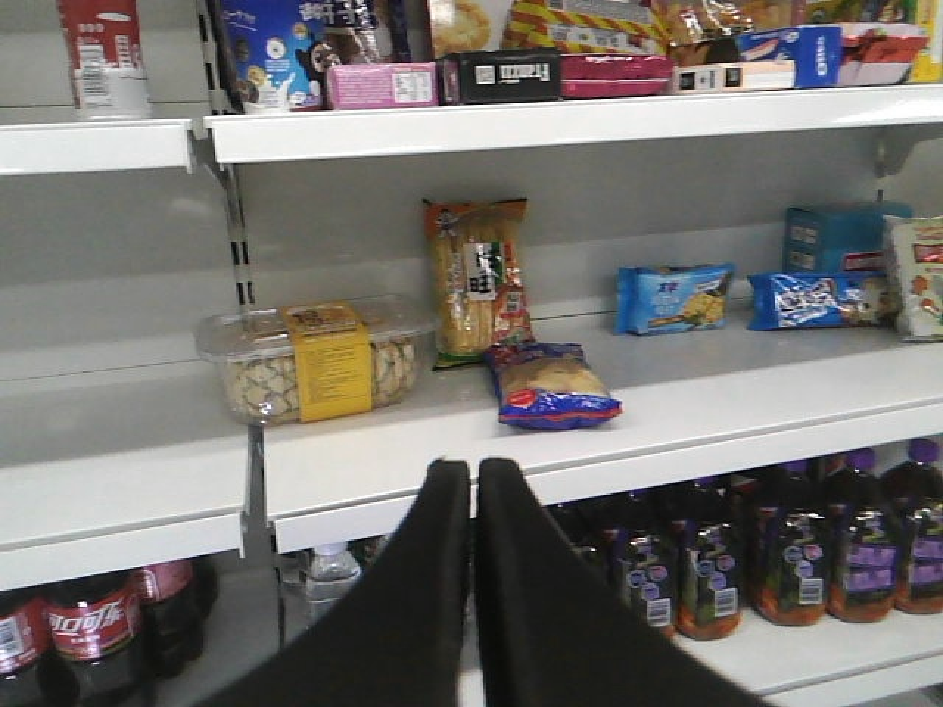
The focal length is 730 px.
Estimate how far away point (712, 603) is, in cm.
81.8
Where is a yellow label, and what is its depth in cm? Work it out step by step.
Pixel: (329, 335)
Edge pixels: (296, 365), (370, 351)
Size in pixels = sqrt((370 - 296)^2 + (365 - 351)^2) = 75 px
Actual size: about 7.2 cm
Distance = focal length * actual size / size in pixels = 730 * 7.2 / 75 = 70.1 cm
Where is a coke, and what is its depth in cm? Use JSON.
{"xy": [93, 611], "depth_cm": 66.5}
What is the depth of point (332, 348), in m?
0.703
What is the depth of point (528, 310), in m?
0.950
